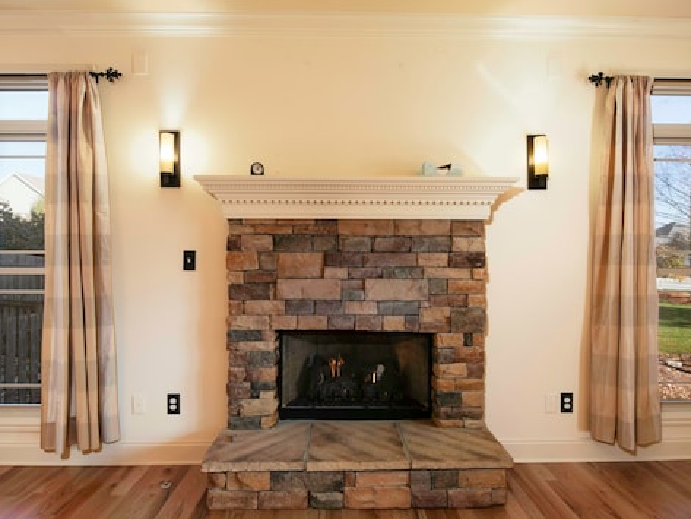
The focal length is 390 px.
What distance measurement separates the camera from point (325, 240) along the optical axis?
223cm

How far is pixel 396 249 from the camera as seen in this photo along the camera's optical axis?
2.22 metres

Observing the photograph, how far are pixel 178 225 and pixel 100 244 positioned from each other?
0.43 metres

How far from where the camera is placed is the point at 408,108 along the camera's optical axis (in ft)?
7.72

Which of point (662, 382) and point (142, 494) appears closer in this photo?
point (142, 494)

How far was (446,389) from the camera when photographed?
2.21 m

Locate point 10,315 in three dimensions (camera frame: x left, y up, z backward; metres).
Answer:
(2.08, -0.35, -2.47)

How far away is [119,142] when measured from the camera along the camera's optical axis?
236 cm

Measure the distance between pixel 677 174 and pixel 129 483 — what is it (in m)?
3.74

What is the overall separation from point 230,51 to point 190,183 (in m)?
0.82

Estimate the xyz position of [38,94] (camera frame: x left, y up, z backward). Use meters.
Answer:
(1.87, 1.01, -2.43)

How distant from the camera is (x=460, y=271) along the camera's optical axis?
222 centimetres

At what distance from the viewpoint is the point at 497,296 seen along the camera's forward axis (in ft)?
7.71

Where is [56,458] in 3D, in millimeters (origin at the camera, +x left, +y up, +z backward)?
(1710, -1177, -2332)

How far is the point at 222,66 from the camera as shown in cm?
235

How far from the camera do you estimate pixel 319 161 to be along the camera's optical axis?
2347 millimetres

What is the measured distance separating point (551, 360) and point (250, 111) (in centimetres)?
235

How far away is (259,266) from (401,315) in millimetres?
847

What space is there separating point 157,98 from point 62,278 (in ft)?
3.83
